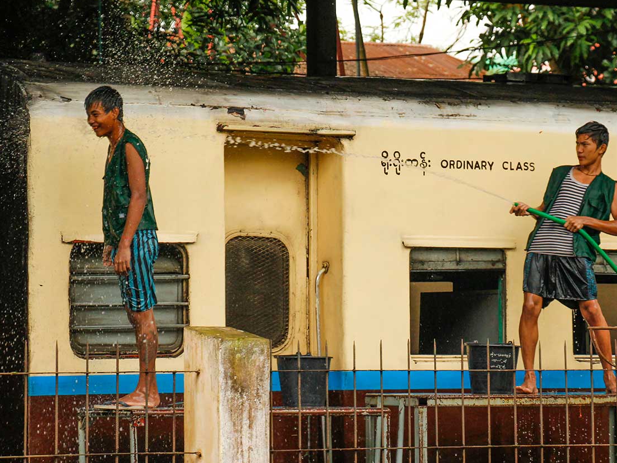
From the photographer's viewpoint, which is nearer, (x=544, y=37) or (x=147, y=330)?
(x=147, y=330)

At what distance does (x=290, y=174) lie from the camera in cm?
1808

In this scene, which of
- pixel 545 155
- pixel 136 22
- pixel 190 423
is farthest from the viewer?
pixel 136 22

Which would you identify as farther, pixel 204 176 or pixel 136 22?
pixel 136 22

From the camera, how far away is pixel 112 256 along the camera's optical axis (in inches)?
608

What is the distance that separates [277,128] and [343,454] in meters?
2.43

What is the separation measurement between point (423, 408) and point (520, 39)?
1801 cm

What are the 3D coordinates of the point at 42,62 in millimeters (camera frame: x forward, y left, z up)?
(17029, 1872, 1187)

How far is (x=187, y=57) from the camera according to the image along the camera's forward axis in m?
28.5

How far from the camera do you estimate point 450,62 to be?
2074 inches

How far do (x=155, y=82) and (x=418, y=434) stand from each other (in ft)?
11.7

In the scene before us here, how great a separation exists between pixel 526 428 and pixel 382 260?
5.53ft

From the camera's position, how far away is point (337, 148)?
1733 centimetres

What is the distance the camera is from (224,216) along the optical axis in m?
17.4

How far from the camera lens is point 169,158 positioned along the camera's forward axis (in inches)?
647

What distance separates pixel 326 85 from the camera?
17814 millimetres

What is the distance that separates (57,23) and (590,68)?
878 cm

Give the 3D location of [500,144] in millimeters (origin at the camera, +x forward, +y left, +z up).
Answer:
(17962, -1426, 649)

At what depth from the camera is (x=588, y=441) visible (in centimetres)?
1830

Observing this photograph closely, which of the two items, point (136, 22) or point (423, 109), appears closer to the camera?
point (423, 109)

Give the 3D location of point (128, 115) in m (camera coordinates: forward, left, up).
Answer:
(16.29, 1.21, 0.78)

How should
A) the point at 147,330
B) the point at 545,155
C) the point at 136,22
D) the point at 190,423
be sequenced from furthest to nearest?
the point at 136,22
the point at 545,155
the point at 147,330
the point at 190,423

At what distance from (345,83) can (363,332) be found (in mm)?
2032
